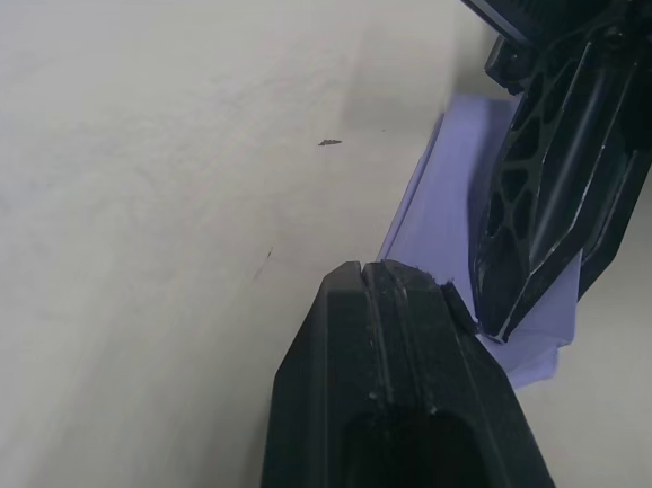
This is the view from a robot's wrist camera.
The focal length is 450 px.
1. I'm trying to figure out if the spot at pixel (467, 338) or the spot at pixel (265, 162) is closer to the camera. Which?
the spot at pixel (467, 338)
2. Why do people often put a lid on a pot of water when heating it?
So it boils faster
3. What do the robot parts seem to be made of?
They seem to be made of hard black plastic.
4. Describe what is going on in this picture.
A dark gripper reaches in from the bottom of the view over a pale, lightly marked surface. A second dark gripper or robot part comes in from the upper right and rests on or near a folded purple item.
5. Estimate how far from the lens the spot at pixel (291, 272) is.
Depth: 11.5 cm.
6. Between the point seen at (443, 209) and the spot at pixel (555, 135), what's closest to the camera?
The spot at pixel (555, 135), by the look of it.
7. Please tell me the depth of the spot at pixel (209, 200) as seen from the camera.
I'd estimate 13.4 cm.
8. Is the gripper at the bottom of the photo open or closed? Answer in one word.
Closed
